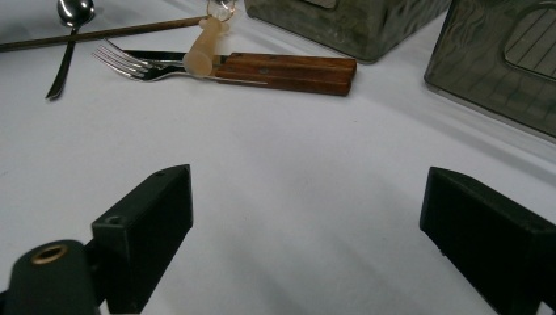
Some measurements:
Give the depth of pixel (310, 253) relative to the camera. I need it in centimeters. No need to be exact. 13 cm from the camera.
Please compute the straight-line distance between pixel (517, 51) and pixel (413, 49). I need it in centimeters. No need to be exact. Looks like 9 cm.
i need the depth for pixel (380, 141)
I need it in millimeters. Roughly 167 mm from the viewpoint.
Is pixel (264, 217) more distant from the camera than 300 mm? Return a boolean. False
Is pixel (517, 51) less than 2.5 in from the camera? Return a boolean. False
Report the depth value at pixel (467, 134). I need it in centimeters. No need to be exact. It's roughly 16 cm from the lens.
